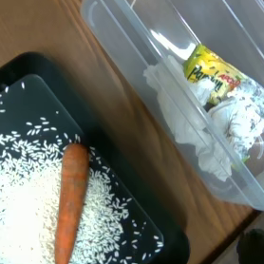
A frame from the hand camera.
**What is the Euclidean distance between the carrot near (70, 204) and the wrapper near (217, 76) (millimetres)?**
approx 217 mm

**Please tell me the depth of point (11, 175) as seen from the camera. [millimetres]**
About 304 mm from the camera.

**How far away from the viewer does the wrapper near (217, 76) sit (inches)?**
It's roughly 14.4 in from the lens.

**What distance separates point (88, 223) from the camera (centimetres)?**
32.6 cm from the camera.

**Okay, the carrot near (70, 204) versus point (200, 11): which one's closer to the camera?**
the carrot near (70, 204)

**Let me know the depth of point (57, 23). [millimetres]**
Approximately 347 mm.

